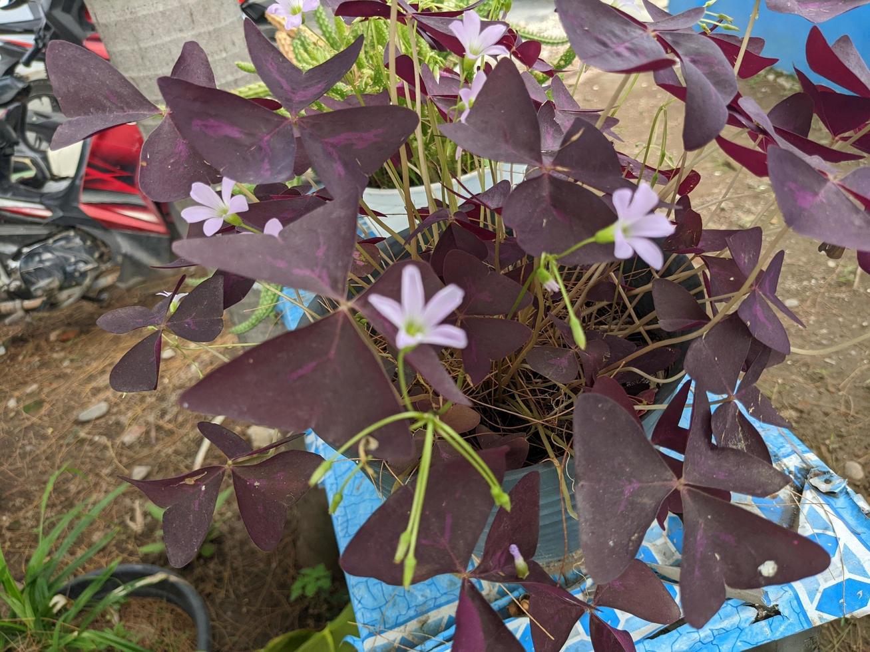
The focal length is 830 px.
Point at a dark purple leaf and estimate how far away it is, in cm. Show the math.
Pixel: (308, 387)
Endpoints: (184, 392), (395, 396)
Size in the image = sqrt((395 - 184)^2 + (396 - 392)^2) = 211 px
Real size ≈ 4.9 cm
Depth = focal length * real size / size in the image = 830 * 4.9 / 211 = 19.3 cm
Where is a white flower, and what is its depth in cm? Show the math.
Pixel: (422, 313)
Endpoints: (369, 295), (467, 338)
Size in the image = sqrt((467 - 369)^2 + (338 - 295)^2) = 107 px
Real size ≈ 2.3 cm
Depth = focal length * real size / size in the image = 830 * 2.3 / 107 = 17.8 cm
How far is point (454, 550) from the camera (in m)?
0.231
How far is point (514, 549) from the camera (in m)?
0.236
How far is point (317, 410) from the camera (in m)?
0.191
